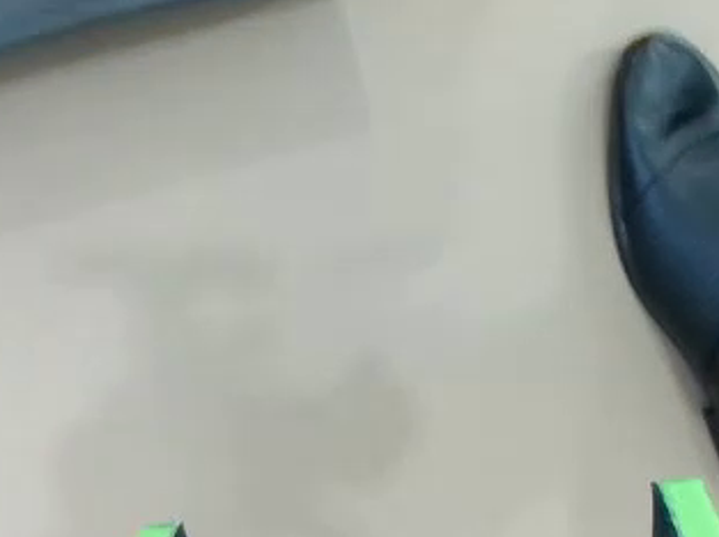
measured depth of the spot at (536, 118) (metres): 0.418
the spot at (104, 290) depth (from camera) (metres): 0.371
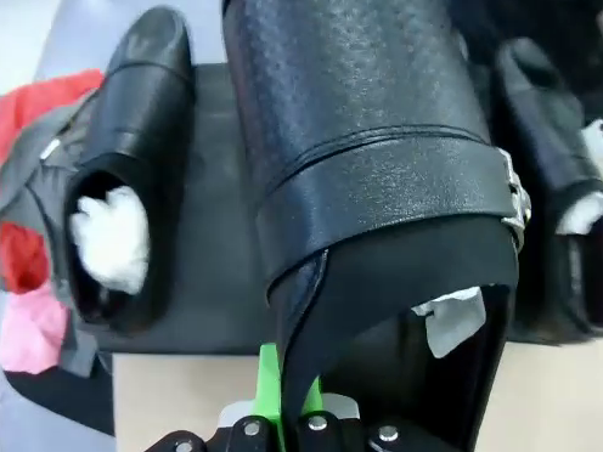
measured depth of the black stand seen at (214, 231) (metres): 0.365
the spot at (189, 125) depth (from camera) (metres): 0.351
